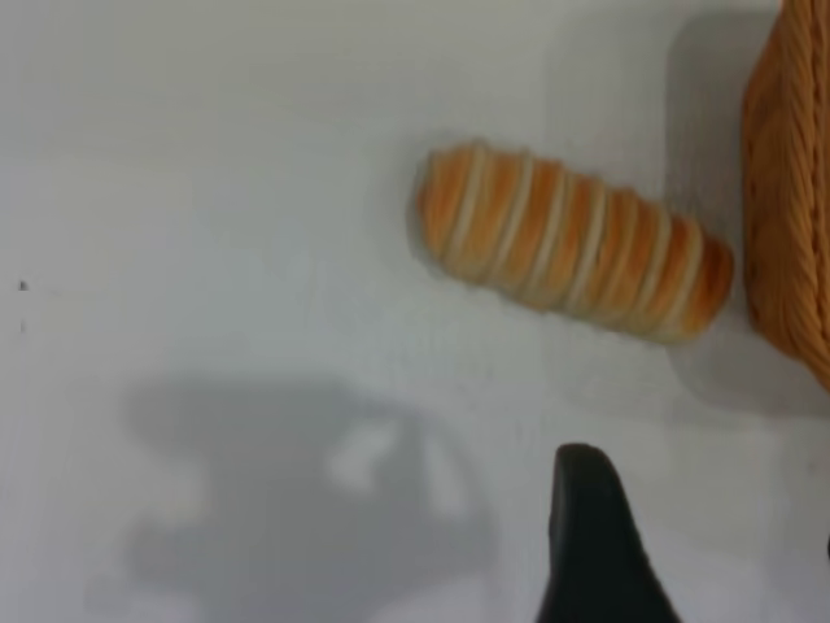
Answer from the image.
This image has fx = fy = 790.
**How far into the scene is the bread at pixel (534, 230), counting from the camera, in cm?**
Approx. 30.1 cm.

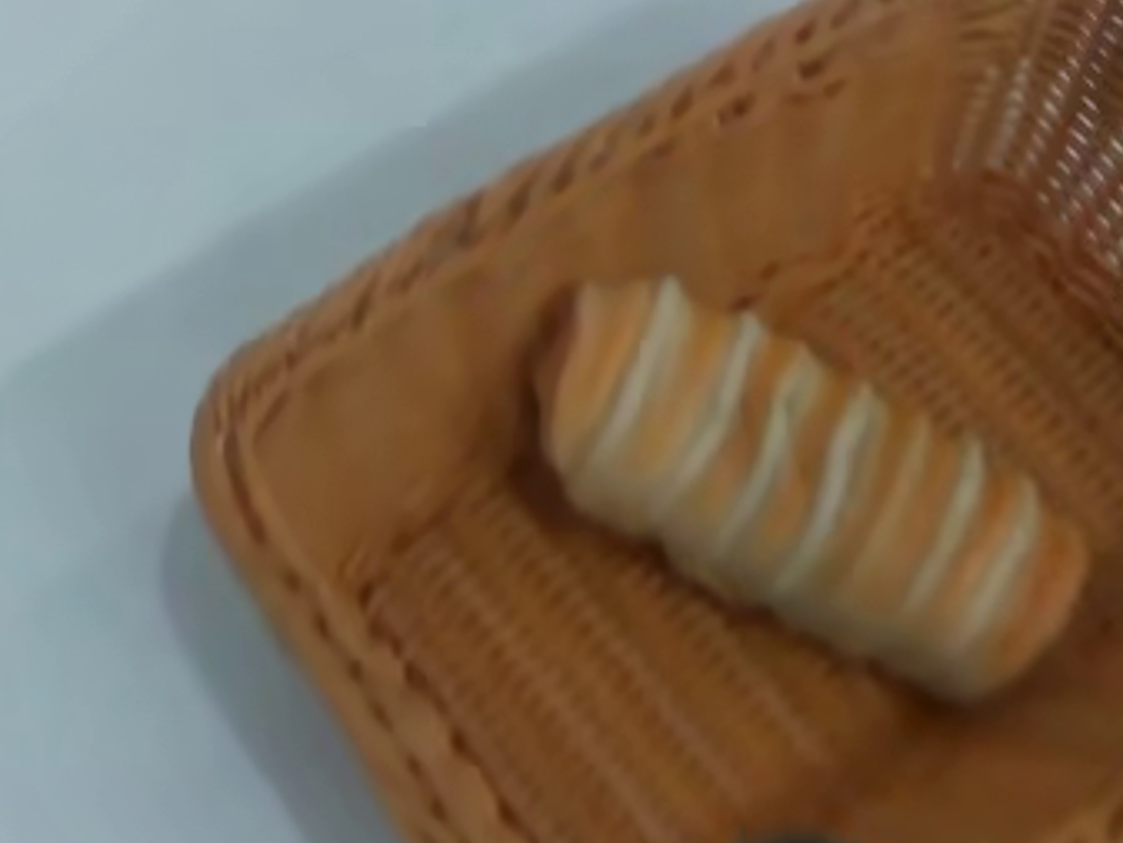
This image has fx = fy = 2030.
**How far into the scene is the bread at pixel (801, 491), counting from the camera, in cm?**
Approx. 46.8 cm.

